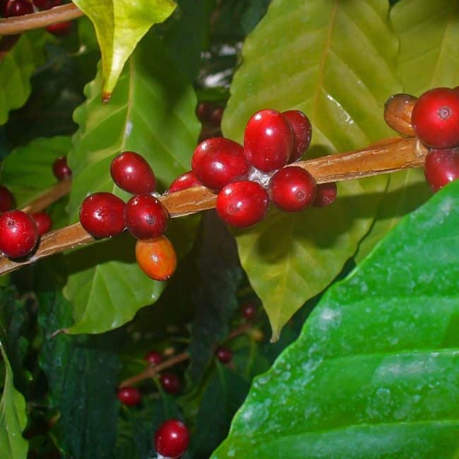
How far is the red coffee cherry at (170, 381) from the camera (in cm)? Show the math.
Opposite edges: (170, 372), (170, 394)
Real size ≈ 2.0 cm
Size in pixels = 394 - 372 = 22 px
Focal length ≈ 550 px
Distance from the camera = focal length · real size / size in pixels = 550 · 2.0 / 22 = 50.0 cm
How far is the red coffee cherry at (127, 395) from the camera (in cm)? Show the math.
Opposite edges: (117, 396), (141, 396)
Real size ≈ 2.2 cm
Size in pixels = 141 - 117 = 24 px
Distance from the camera = focal length · real size / size in pixels = 550 · 2.2 / 24 = 50.4 cm
